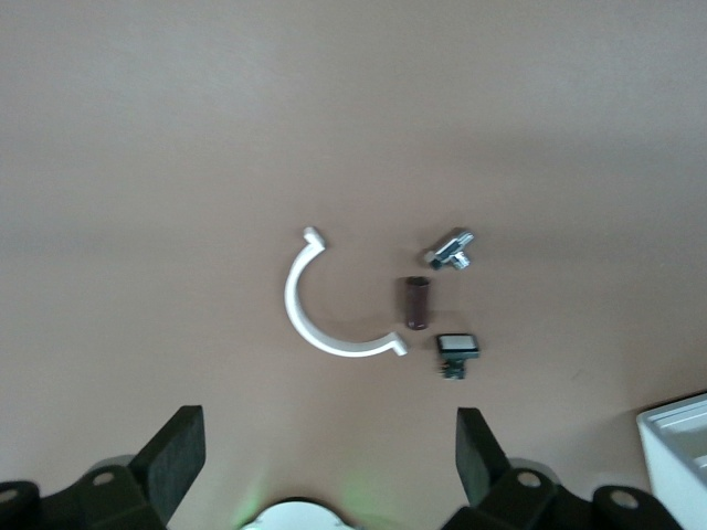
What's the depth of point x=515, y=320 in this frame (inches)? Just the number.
21.7
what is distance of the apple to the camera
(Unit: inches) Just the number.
Can't see any apple.
